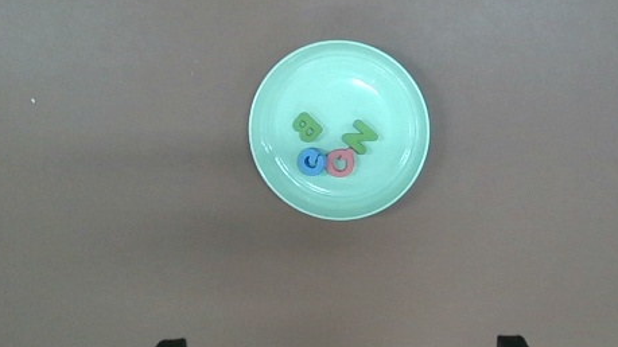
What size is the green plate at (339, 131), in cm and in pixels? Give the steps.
Physical size ≈ 19.7 cm
Edge pixels: (249, 130), (428, 130)
Size in pixels = 428 - 249 = 179 px
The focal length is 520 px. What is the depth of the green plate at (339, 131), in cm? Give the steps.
Distance from the camera = focal length · physical size / size in pixels = 520 · 19.7 / 179 = 57.2 cm
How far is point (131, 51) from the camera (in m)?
0.591
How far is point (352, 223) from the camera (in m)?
0.612
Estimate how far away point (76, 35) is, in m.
0.590
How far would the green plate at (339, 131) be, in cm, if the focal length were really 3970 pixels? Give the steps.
Distance from the camera = focal length · physical size / size in pixels = 3970 · 19.7 / 179 = 436.9 cm
